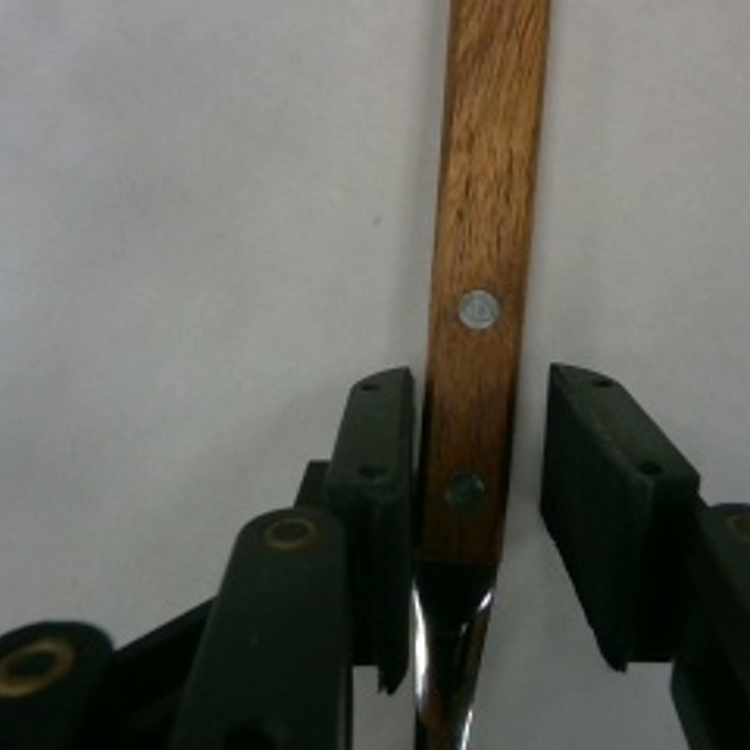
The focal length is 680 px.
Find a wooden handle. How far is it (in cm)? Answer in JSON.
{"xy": [454, 476], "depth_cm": 8.6}
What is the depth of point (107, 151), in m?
0.11
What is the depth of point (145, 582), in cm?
10.8
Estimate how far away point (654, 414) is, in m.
0.11
